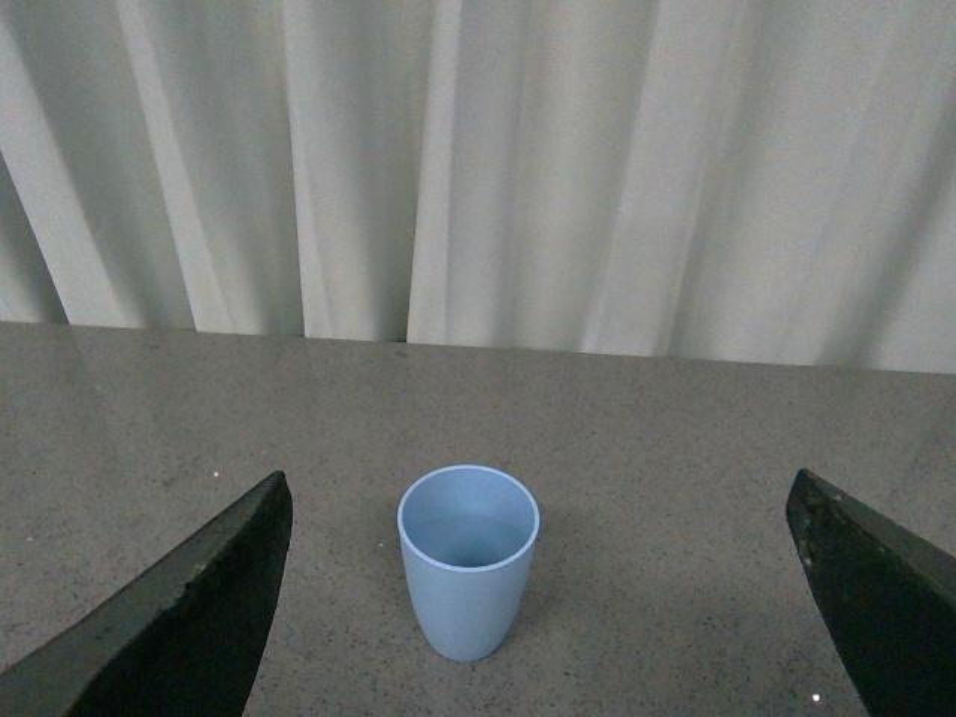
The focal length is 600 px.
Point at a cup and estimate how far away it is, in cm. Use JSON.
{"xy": [469, 522], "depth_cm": 38.8}
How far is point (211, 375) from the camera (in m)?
0.65
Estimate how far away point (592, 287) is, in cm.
68.2
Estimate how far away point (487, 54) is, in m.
0.54
